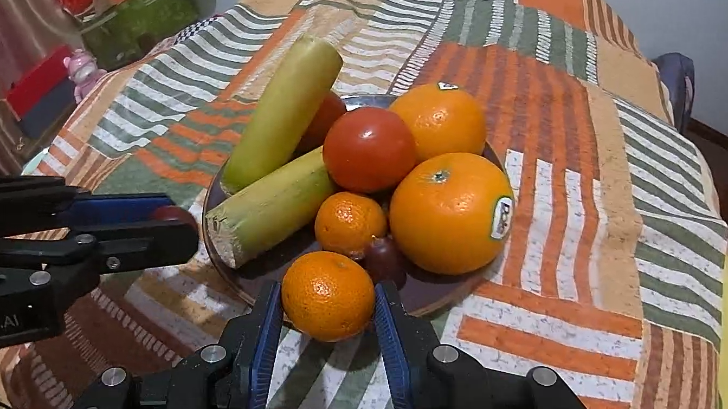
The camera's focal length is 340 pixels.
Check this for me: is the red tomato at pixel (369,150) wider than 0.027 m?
Yes

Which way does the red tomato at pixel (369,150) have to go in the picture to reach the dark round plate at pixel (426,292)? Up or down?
Down

